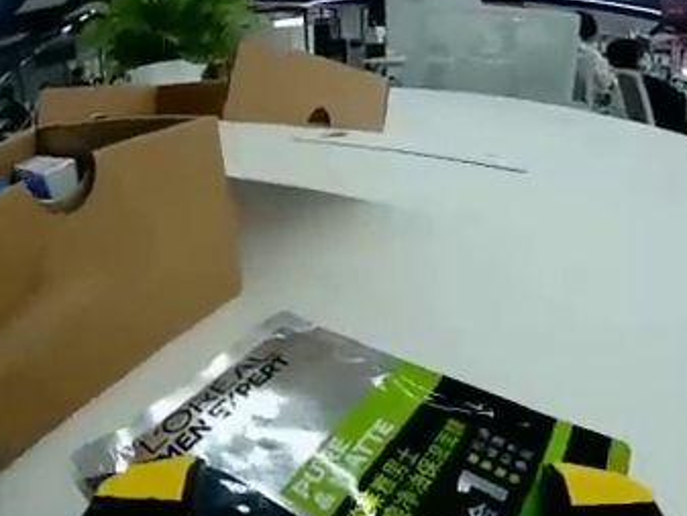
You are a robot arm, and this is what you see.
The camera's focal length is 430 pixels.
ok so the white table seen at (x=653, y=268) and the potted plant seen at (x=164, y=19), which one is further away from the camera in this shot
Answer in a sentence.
The potted plant is the farther one.
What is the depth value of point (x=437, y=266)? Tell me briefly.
Roughly 23.8 centimetres.
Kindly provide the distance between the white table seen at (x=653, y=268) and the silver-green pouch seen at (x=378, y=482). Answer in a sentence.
I get 22.5 centimetres.
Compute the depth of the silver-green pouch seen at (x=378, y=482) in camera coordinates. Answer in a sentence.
I'd say 11.6 centimetres.
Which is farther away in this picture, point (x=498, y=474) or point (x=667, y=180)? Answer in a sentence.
Point (x=667, y=180) is more distant.
